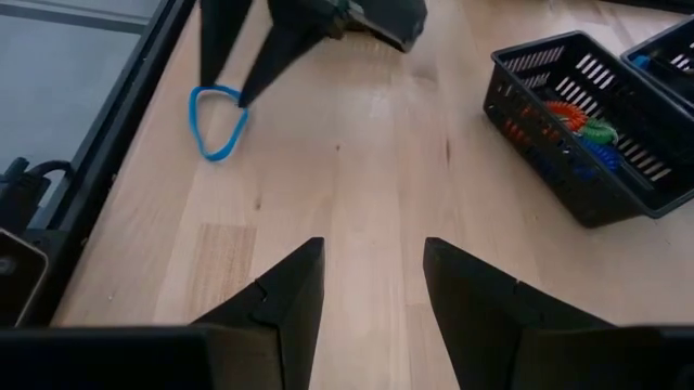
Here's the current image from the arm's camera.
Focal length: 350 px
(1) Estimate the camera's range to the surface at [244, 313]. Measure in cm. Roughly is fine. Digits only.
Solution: 6
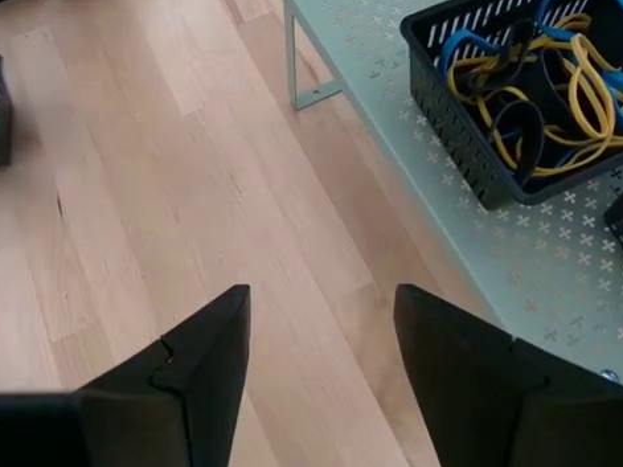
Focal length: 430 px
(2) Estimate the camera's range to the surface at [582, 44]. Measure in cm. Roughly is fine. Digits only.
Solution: 24
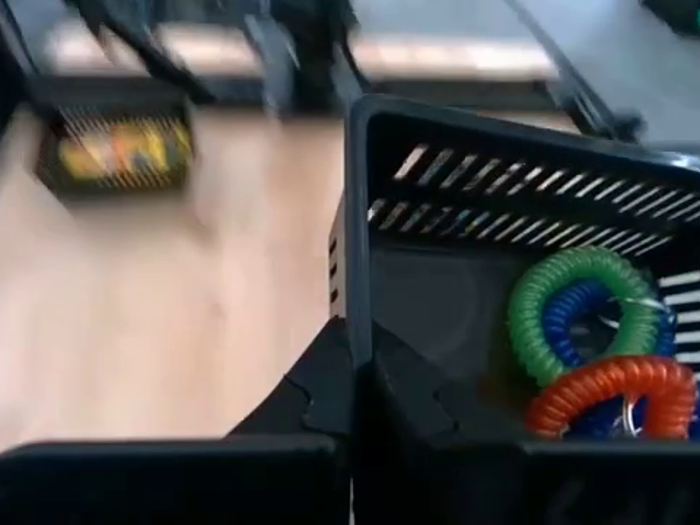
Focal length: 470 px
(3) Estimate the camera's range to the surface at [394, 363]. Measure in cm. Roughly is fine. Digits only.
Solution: 8
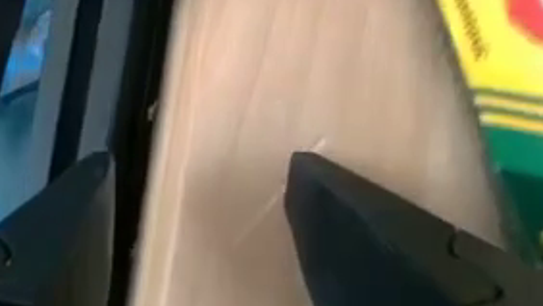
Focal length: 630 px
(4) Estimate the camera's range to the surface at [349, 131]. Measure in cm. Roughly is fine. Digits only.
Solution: 11
